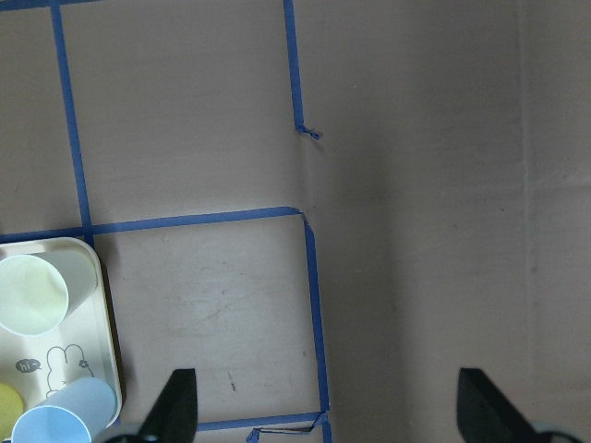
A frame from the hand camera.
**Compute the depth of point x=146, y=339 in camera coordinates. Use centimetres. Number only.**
48.2

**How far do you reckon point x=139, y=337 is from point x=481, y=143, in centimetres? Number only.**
43.3

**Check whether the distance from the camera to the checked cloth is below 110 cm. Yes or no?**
not in frame

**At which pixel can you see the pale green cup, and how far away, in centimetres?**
x=32, y=293, 46.2 cm

